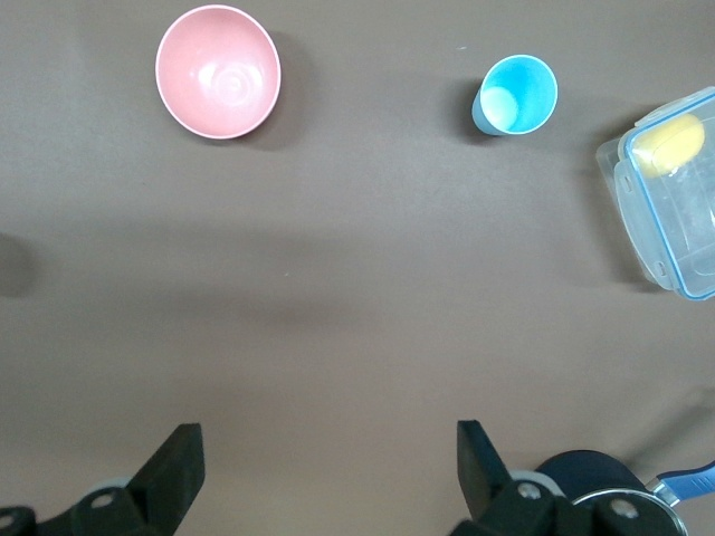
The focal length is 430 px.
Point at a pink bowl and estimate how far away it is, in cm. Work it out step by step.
Position in the image: (219, 72)
Edge pixels: (162, 100), (274, 44)
Size in pixels = √((274 - 162)² + (100 - 44)²) = 125 px
Real size ≈ 14.0 cm
Distance = focal length × real size / size in pixels = 430 × 14.0 / 125 = 48.2 cm
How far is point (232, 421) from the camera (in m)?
0.592
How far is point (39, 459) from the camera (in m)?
0.611
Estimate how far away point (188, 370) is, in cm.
58.2
